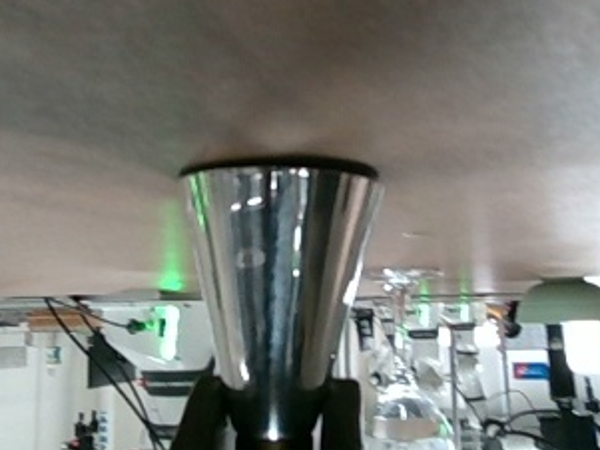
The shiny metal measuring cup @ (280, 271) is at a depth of 13.5 cm.
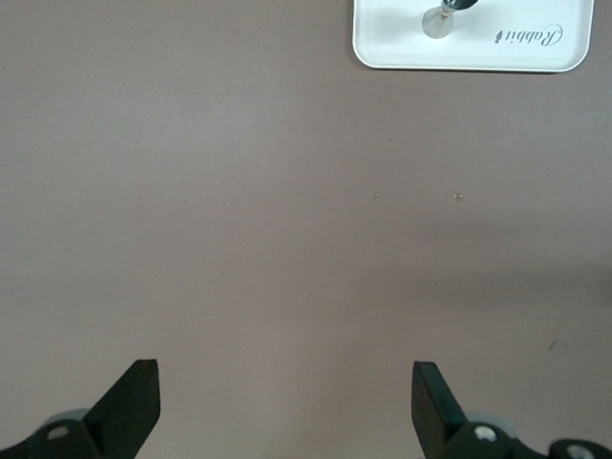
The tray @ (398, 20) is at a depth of 56.7 cm.
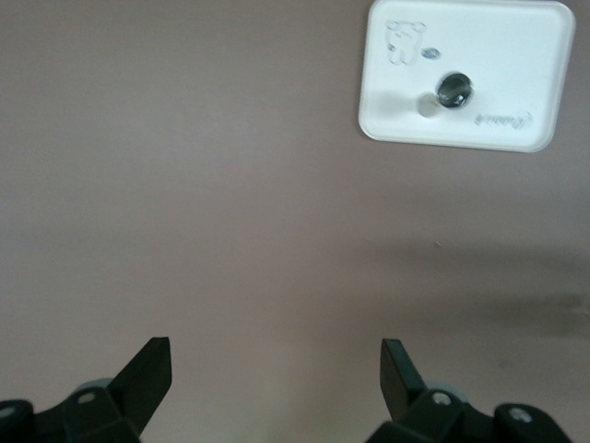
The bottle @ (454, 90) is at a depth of 46.6 cm.
